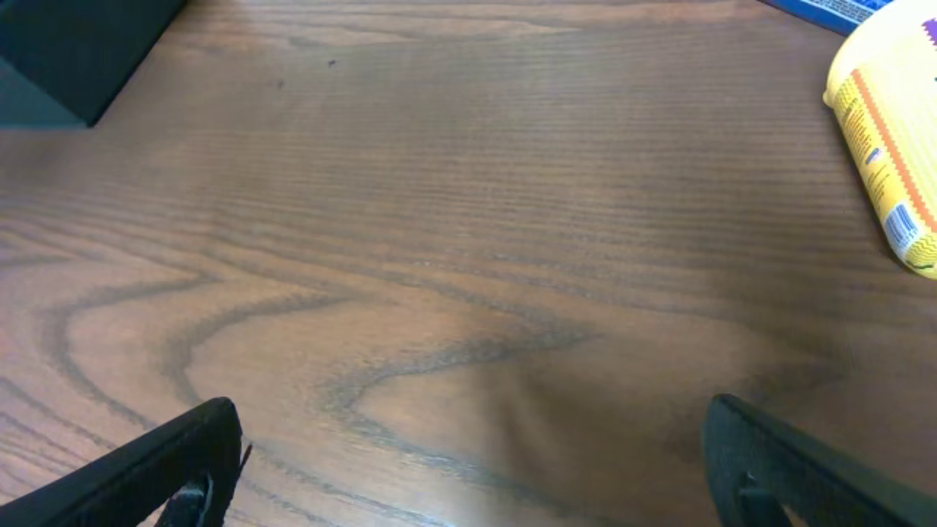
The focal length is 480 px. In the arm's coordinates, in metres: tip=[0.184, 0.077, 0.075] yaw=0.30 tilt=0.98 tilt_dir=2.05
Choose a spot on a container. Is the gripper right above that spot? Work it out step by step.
Container: pixel (880, 95)
Where the gripper would land: (527, 480)
Error right in the picture: about 0.134 m
Error up in the picture: about 0.115 m
Picture right, in the arm's axes = (cos(yaw), sin(yaw)) = (cos(0.30), sin(0.30)) = (0.955, 0.296)
Picture up, in the arm's axes = (-sin(yaw), cos(yaw)) = (-0.296, 0.955)
Move = error right * picture right + error up * picture up = 0.134 * (0.955, 0.296) + 0.115 * (-0.296, 0.955) = (0.094, 0.149) m
Goal = tip + move = (0.184, 0.077) + (0.094, 0.149) = (0.278, 0.226) m
Length of the move = sqrt(0.094^2 + 0.149^2) = 0.176 m
Lined up (within 0.02 m)? 0.176 >= 0.02, so no
